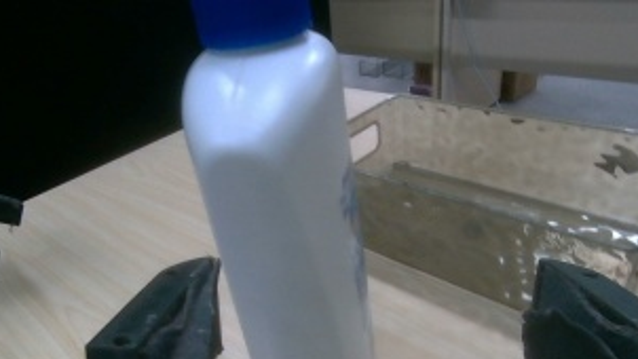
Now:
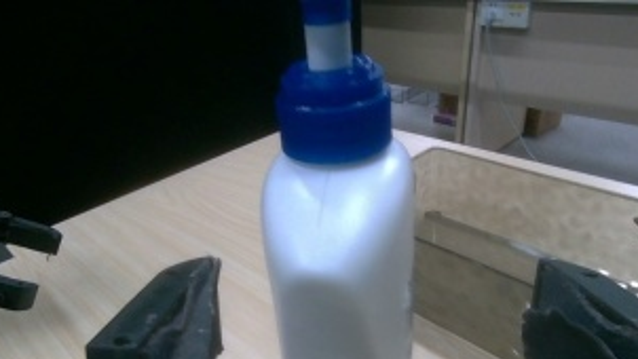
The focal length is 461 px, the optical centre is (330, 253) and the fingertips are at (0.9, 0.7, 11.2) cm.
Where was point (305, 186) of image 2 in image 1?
[220, 72]
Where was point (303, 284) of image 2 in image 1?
[220, 160]
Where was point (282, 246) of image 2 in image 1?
[199, 132]
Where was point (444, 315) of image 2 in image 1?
[412, 255]
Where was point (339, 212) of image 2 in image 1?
[255, 93]
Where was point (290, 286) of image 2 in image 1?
[209, 167]
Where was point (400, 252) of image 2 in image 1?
[328, 139]
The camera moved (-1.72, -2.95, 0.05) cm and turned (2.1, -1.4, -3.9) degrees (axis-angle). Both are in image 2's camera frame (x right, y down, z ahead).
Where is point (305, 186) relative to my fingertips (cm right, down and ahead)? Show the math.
Same point in image 1: (220, 72)
Lens distortion: small
Corrected for the turn = (220, 72) rotated by (-2.1, 1.4, 3.9) degrees = (245, 86)
Parallax in y = 86 − 186 = -100 px
Pixels from centre = 86 − 253 = -167 px
Depth = (focal length × move down − pixels from centre × move ahead) ÷ parallax = (461 × (-2.95) − (-167) × 0.05) ÷ (-100) = (-1359.95 − (-8.35)) ÷ (-100) = -1351.6 ÷ (-100) = 13.5 cm
Right of the camera = (x − centre x) × depth ÷ focal length = (305 − 330) × 13.5 ÷ 461 = -0.7 cm
Down from the camera = (y − centre y) × depth ÷ focal length = (186 − 253) × 13.5 ÷ 461 = -2.0 cm
From the fingertips = (right, down, depth) − fingertips = (-0.7, -2.0, 13.5) − (0.9, 0.7, 11.2) = (-1.6, -2.7, 2.3) cm
Between the fingers? no
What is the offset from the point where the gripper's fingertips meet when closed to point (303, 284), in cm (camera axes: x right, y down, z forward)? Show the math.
Same point in image 1: (220, 160)
Lens distortion: small
Corrected for the turn = (220, 160) rotated by (-2.1, 1.4, 3.9) degrees = (238, 171)
Parallax in y = 171 − 284 = -113 px
Pixels from centre = 171 − 253 = -82 px
Depth = (focal length × move down − pixels from centre × move ahead) ÷ parallax = (461 × (-2.95) − (-82) × 0.05) ÷ (-113) = (-1359.95 − (-4.1)) ÷ (-113) = -1355.85 ÷ (-113) = 12.0 cm
Right of the camera = (x − centre x) × depth ÷ focal length = (303 − 330) × 12.0 ÷ 461 = -0.7 cm
Down from the camera = (y − centre y) × depth ÷ focal length = (284 − 253) × 12.0 ÷ 461 = 0.8 cm
From the fingertips = (right, down, depth) − fingertips = (-0.7, 0.8, 12.0) − (0.9, 0.7, 11.2) = (-1.6, 0.1, 0.8) cm
Between the fingers? maybe
